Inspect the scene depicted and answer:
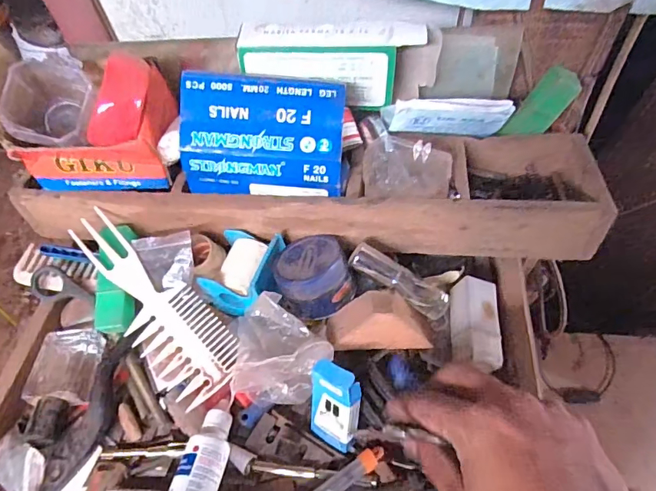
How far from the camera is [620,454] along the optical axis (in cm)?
74.4

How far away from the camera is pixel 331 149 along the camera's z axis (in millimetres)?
361

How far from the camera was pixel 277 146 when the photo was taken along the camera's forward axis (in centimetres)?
36.0

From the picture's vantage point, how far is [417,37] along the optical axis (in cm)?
36.2

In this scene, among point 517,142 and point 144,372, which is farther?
point 517,142

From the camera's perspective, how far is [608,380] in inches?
31.38

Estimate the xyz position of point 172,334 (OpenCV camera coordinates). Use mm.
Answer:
(-127, 73, 383)

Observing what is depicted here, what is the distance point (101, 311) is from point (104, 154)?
0.129 meters

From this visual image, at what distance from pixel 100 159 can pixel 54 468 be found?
239 mm

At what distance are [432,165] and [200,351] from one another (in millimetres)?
242

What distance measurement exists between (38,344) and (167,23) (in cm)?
31.3

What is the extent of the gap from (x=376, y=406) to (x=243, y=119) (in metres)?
0.241

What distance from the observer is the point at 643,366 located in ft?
2.631

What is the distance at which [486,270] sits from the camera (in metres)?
0.441

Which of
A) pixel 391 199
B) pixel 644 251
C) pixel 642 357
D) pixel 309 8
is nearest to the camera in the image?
pixel 391 199

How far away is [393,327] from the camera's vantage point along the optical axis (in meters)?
0.356

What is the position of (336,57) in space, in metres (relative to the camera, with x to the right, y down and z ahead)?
(0.006, -0.146, 0.366)

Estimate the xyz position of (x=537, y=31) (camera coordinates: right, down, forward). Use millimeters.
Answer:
(171, -175, 384)

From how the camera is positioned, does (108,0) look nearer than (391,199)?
No

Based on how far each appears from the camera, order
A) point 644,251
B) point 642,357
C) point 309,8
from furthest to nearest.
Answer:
point 644,251 → point 642,357 → point 309,8

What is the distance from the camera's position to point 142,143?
36.2 centimetres

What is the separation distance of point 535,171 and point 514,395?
0.250 metres

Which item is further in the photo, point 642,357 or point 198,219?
point 642,357
